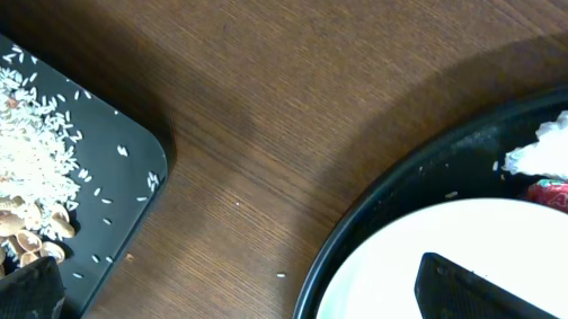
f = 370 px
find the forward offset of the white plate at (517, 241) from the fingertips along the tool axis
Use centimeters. 10 cm ahead.
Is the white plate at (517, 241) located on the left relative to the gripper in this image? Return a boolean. false
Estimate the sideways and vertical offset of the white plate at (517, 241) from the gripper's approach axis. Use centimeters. You'd move 16 cm right and 7 cm down.
